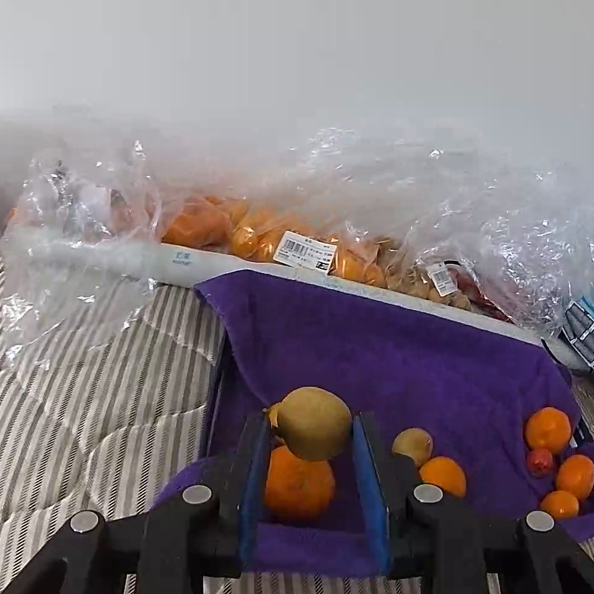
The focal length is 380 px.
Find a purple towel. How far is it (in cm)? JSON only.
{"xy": [464, 384], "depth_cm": 31.4}
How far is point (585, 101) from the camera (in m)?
0.37
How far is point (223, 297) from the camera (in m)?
0.26
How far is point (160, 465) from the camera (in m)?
0.19
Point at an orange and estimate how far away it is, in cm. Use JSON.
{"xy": [443, 472], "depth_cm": 20.5}
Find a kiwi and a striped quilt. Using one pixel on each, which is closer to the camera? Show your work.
Kiwi: at (315, 417), depth ≈ 11.5 cm
Striped quilt: at (90, 444), depth ≈ 18.6 cm
Depths: 11.5 < 18.6
Closer: kiwi
